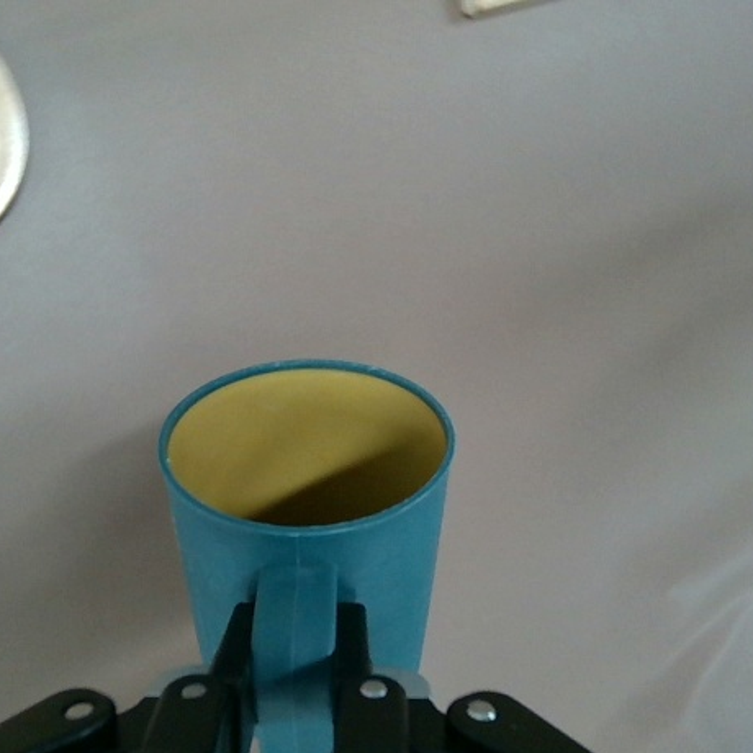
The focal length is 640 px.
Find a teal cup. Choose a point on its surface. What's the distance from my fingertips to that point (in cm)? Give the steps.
Where the fingertips would meet: pixel (297, 639), depth: about 16.4 cm
Teal cup: pixel (305, 467), depth: about 20.5 cm
Forward = object depth - fingertip depth = 20.5 - 16.4 = 4.1 cm
Right of the fingertips: about 0.0 cm
Down from the fingertips: about -4.1 cm
Distance = sqrt(forward^2 + right^2 + down^2) = sqrt(4.1^2 + 0.0^2 + (-4.1)^2) = 5.8 cm
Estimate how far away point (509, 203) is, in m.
0.50
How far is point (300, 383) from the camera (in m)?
0.20
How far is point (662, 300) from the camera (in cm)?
58.6
